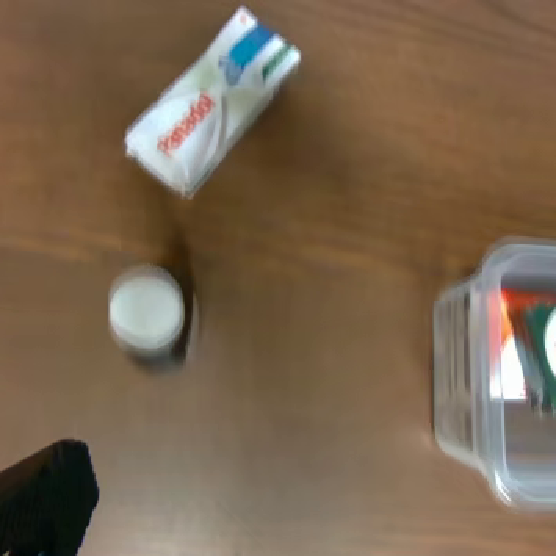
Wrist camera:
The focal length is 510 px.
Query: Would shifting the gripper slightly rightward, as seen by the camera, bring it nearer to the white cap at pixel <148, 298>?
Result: no
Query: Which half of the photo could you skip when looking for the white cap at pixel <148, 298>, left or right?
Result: right
